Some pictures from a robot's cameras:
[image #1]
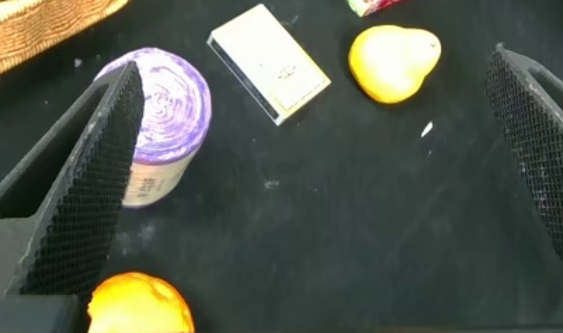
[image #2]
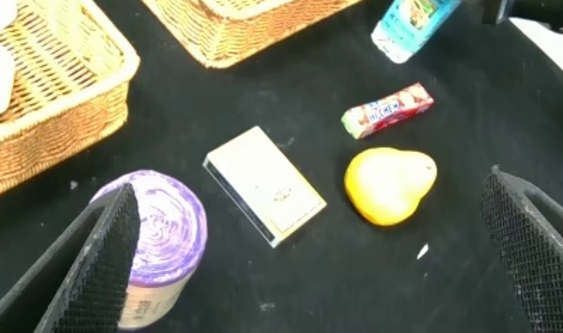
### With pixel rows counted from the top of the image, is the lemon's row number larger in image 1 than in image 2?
No.

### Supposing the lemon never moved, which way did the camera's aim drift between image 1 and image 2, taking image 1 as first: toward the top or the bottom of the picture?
The top.

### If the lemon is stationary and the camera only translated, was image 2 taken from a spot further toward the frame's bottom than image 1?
No.

